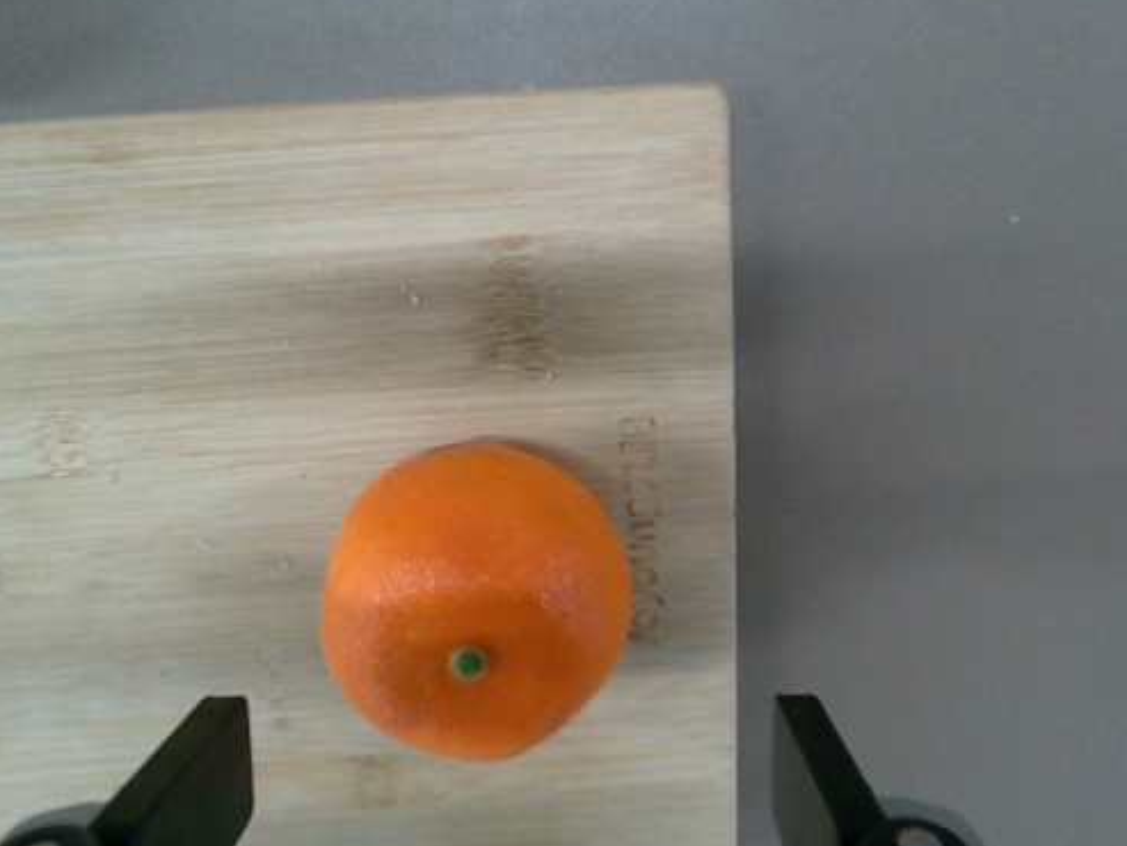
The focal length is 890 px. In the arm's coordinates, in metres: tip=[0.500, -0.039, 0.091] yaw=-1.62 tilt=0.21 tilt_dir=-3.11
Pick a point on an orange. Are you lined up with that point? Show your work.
Orange: pixel (478, 588)
Spot straight below the gripper: (518, 633)
Gap right in the image ≈ -0.008 m
Gap up in the image ≈ 0.010 m
Image right, in the arm's axes = (cos(yaw), sin(yaw)) = (cos(-1.62), sin(-1.62)) = (-0.049, -0.999)
Image up, in the arm's axes = (-sin(yaw), cos(yaw)) = (0.999, -0.049)
Move = gap right × image right + gap up × image up = -0.008 × (-0.049, -0.999) + 0.010 × (0.999, -0.049) = (0.010, 0.008) m
New position = tip + move = (0.500, -0.039) + (0.010, 0.008) = (0.510, -0.031) m
Length of the move = √(0.010² + 0.008²) = 0.013 m
Lined up (within 0.02 m)? 0.013 < 0.02, so yes
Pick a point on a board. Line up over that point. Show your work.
Board: pixel (138, 346)
Spot straight below the gripper: (518, 633)
Gap right in the image ≈ -0.099 m
Gap up in the image ≈ 0.051 m
Image right, in the arm's axes = (cos(yaw), sin(yaw)) = (cos(-1.62), sin(-1.62)) = (-0.049, -0.999)
Image up, in the arm's axes = (-sin(yaw), cos(yaw)) = (0.999, -0.049)
Move = gap right × image right + gap up × image up = -0.099 × (-0.049, -0.999) + 0.051 × (0.999, -0.049) = (0.056, 0.096) m
New position = tip + move = (0.500, -0.039) + (0.056, 0.096) = (0.556, 0.057) m
Length of the move = √(0.056² + 0.096²) = 0.111 m
Lined up before moving (within 0.02 m)? 0.111 ≥ 0.02, so no
